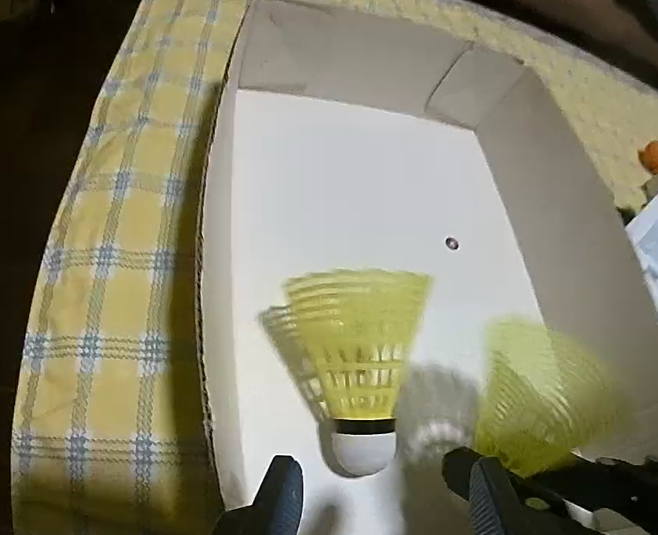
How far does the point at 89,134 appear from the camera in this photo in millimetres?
260

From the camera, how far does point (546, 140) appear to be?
0.283 m

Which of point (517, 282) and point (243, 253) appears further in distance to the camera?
point (517, 282)

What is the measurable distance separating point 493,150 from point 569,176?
0.073 metres

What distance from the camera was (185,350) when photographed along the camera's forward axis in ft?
0.672

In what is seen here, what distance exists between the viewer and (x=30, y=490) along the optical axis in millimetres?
156

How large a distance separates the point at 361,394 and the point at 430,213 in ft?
0.461

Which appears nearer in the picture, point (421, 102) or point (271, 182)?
point (271, 182)

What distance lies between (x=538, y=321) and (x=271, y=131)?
7.72 inches

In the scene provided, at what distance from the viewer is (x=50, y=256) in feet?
0.704

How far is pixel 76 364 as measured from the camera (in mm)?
188

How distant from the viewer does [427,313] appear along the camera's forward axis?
24.7 cm

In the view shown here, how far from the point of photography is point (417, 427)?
0.695 feet

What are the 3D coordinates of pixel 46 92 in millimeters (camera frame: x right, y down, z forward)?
(-582, -380, 826)

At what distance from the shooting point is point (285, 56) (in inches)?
10.99

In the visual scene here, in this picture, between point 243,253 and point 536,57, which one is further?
point 536,57

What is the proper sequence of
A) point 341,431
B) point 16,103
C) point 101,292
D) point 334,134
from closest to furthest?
1. point 341,431
2. point 101,292
3. point 334,134
4. point 16,103

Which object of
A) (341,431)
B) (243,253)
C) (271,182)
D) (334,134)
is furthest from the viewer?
(334,134)

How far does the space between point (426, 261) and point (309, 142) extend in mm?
100

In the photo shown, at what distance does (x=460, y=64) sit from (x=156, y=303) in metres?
0.239

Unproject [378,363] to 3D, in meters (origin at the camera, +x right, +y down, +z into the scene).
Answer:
(0.019, 0.038, 0.187)

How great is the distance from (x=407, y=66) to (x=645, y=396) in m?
0.243

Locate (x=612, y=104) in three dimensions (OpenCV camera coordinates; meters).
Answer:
(0.333, -0.215, 0.494)
